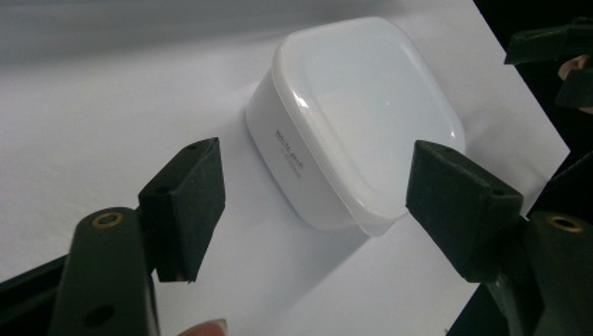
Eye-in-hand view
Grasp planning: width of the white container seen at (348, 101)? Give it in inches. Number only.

5.1

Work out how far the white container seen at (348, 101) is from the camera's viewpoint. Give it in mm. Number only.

162

